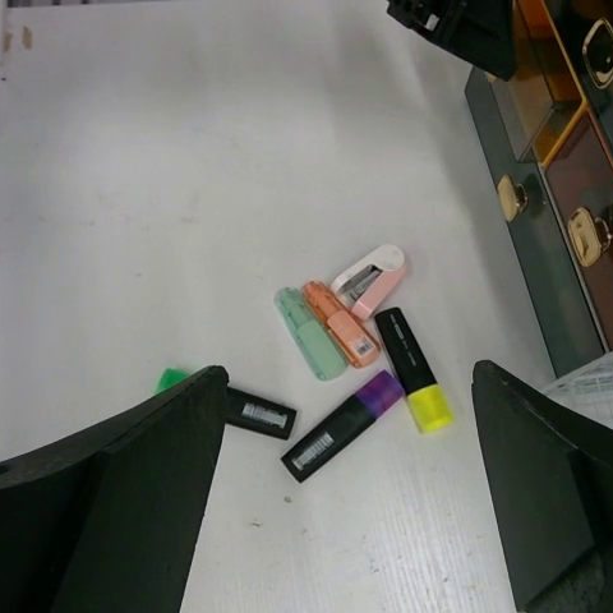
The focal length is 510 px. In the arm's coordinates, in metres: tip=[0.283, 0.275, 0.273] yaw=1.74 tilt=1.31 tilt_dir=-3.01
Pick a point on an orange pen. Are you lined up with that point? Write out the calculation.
Orange pen: at (360, 348)
Spot straight below the gripper: (313, 476)
Error right in the picture ≈ 0.033 m
Error up in the picture ≈ 0.098 m
Picture right, in the arm's axes = (cos(yaw), sin(yaw)) = (cos(1.74), sin(1.74)) = (-0.168, 0.986)
Picture up, in the arm's axes = (-sin(yaw), cos(yaw)) = (-0.986, -0.168)
Move = error right * picture right + error up * picture up = 0.033 * (-0.168, 0.986) + 0.098 * (-0.986, -0.168) = (-0.102, 0.016) m
Goal = tip + move = (0.283, 0.275) + (-0.102, 0.016) = (0.181, 0.291) m
Length of the move = sqrt((-0.102)^2 + 0.016^2) = 0.103 m
Lined up (within 0.02 m)? 0.103 >= 0.02, so no
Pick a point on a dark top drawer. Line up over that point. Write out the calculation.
Dark top drawer: at (567, 326)
Spot straight below the gripper: (313, 476)
Error right in the picture ≈ 0.190 m
Error up in the picture ≈ 0.108 m
Picture right, in the arm's axes = (cos(yaw), sin(yaw)) = (cos(1.74), sin(1.74)) = (-0.168, 0.986)
Picture up, in the arm's axes = (-sin(yaw), cos(yaw)) = (-0.986, -0.168)
Move = error right * picture right + error up * picture up = 0.190 * (-0.168, 0.986) + 0.108 * (-0.986, -0.168) = (-0.138, 0.169) m
Goal = tip + move = (0.283, 0.275) + (-0.138, 0.169) = (0.145, 0.444) m
Length of the move = sqrt((-0.138)^2 + 0.169^2) = 0.218 m
Already lined up (within 0.02 m)? 0.218 >= 0.02, so no
